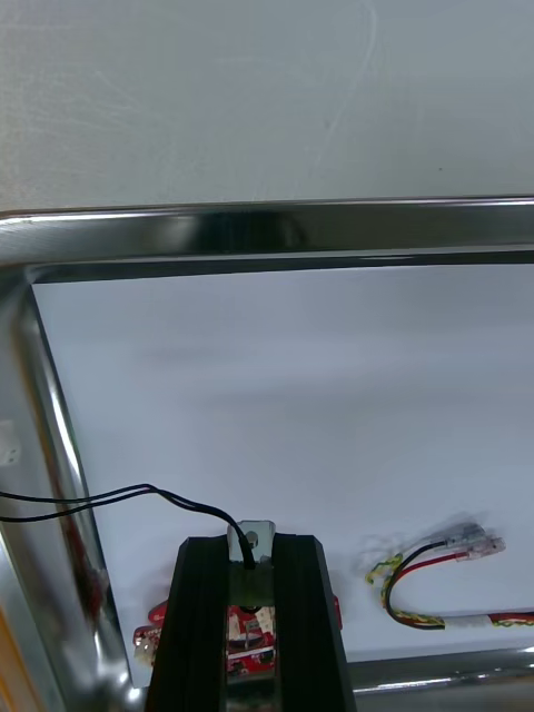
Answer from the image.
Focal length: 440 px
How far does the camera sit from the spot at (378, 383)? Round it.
That's 16 cm.
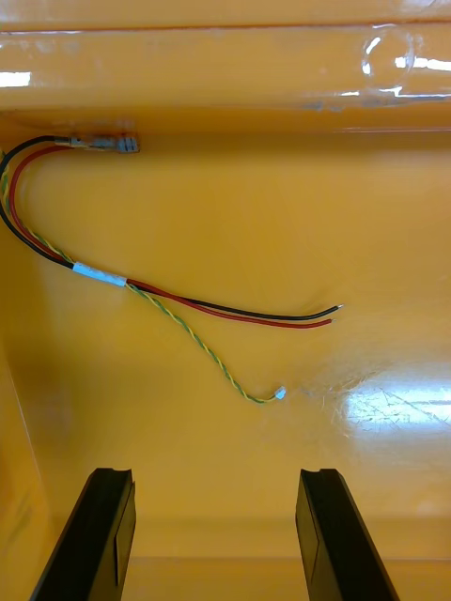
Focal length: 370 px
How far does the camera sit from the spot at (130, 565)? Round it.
That's 25 cm.
